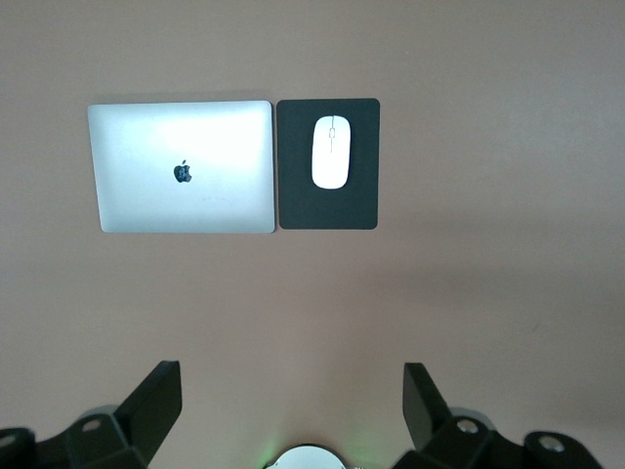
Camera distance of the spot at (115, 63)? It's roughly 60.2cm from the lens.
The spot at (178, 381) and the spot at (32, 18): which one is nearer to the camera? That would be the spot at (178, 381).
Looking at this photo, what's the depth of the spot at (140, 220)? It's about 64.9cm away.
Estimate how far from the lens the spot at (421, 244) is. It's 63.4cm away.
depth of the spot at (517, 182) About 60.6cm from the camera.
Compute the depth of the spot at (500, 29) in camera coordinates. The camera is 56.4cm from the spot at (500, 29).
